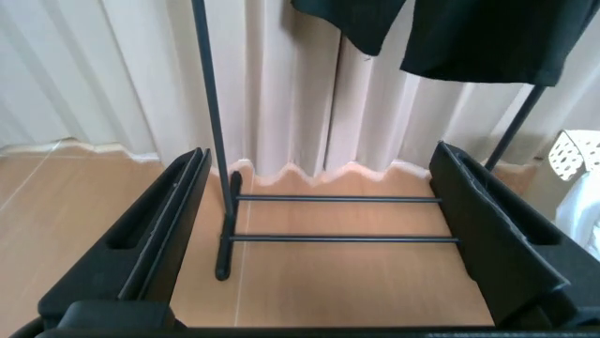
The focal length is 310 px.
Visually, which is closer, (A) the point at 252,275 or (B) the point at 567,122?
(A) the point at 252,275

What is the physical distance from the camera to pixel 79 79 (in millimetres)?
1000

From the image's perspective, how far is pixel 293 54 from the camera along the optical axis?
91.7 cm

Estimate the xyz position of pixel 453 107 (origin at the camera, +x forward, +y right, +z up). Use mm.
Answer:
(1029, 522, 210)

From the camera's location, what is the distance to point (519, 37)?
0.410 metres

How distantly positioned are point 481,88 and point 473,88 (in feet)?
0.098

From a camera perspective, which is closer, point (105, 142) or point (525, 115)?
point (525, 115)

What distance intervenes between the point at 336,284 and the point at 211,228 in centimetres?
43.6

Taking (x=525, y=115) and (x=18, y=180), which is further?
(x=18, y=180)

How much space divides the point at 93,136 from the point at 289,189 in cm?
79.1

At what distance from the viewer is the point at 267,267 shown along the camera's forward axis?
916 mm

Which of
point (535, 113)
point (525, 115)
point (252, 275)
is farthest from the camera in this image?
point (535, 113)

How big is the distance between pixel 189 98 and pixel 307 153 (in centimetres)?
44.7

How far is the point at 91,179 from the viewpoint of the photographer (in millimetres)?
1165

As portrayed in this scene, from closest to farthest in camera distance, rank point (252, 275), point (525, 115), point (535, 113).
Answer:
point (525, 115) → point (252, 275) → point (535, 113)

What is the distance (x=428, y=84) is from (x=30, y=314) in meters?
1.317

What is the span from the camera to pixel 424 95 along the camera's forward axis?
105.1cm

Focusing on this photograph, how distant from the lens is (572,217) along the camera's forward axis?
0.729 m

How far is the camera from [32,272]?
2.847 feet

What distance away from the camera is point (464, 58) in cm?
49.8

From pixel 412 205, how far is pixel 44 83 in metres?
1.333

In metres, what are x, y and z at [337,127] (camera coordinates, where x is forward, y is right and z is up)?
(1.055, 0.133, 0.147)

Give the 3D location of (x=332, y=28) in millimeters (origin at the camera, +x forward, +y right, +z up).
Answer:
(821, 92, 379)
